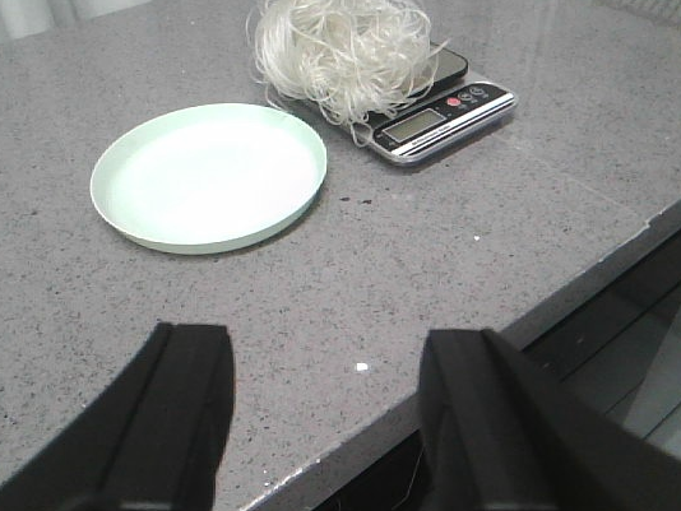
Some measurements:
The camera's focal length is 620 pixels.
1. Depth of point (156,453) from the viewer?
approx. 0.082 meters
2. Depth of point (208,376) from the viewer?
approx. 0.098 meters
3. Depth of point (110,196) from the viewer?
approx. 0.472 meters
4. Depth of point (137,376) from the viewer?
approx. 0.096 meters
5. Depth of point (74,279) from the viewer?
approx. 0.429 meters
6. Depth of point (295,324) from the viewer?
approx. 0.395 meters
